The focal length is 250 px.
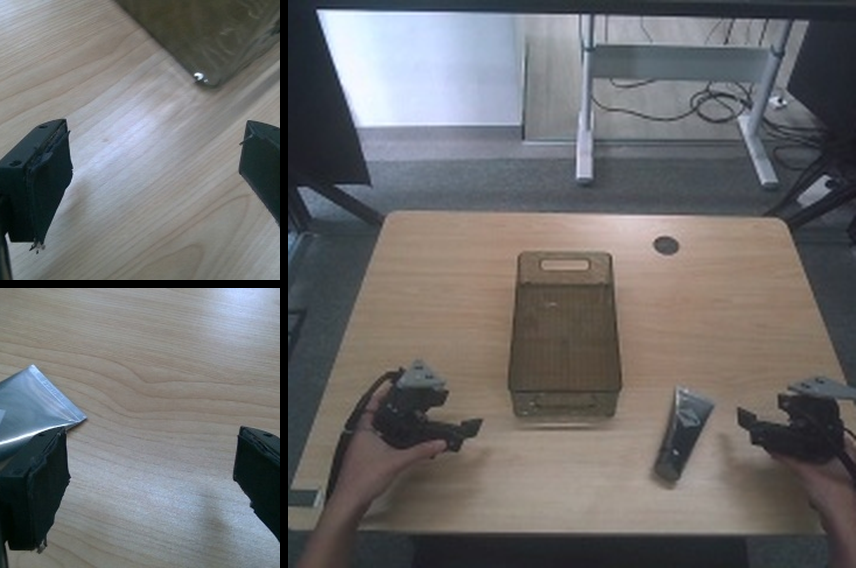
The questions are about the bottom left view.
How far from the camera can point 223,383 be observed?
0.546 feet

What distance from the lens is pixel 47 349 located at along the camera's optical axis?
0.190 metres

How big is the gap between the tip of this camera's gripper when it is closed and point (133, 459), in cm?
3.3

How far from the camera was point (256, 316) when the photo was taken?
196 millimetres

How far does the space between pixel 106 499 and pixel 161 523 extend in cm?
3.0

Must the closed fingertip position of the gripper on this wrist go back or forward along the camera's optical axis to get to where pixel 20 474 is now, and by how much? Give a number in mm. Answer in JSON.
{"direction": "back", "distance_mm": 49}

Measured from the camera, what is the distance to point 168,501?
0.130m

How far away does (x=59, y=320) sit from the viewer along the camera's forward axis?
8.16 inches

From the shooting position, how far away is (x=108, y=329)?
0.198m

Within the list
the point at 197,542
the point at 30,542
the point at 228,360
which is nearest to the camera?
the point at 30,542

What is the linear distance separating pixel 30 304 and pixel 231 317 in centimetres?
17.1

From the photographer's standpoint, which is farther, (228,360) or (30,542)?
(228,360)

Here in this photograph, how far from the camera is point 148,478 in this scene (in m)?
0.137

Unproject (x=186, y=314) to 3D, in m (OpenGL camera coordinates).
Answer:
(0.036, 0.090, -0.202)

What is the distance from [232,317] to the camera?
19.7cm

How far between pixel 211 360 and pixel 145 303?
8.1cm

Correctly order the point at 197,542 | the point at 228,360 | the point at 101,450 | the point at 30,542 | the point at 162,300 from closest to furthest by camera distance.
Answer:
the point at 30,542, the point at 197,542, the point at 101,450, the point at 228,360, the point at 162,300

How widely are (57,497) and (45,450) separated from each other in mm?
18

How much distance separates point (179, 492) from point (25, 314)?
19.6 cm

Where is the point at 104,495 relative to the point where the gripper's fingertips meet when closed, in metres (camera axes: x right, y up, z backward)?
(-0.023, -0.029, -0.021)

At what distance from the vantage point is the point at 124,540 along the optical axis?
12.2 cm

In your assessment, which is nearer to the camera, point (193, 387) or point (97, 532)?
point (97, 532)

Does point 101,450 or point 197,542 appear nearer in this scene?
point 197,542

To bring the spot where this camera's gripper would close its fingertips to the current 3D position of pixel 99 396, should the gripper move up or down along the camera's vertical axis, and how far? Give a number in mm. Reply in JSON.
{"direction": "up", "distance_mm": 27}

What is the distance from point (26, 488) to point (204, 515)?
9.2 centimetres

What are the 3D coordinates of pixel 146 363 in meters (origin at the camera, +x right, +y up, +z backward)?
(0.004, 0.045, -0.178)

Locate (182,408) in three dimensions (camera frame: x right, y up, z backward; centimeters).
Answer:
(2.6, 1.2, -15.8)
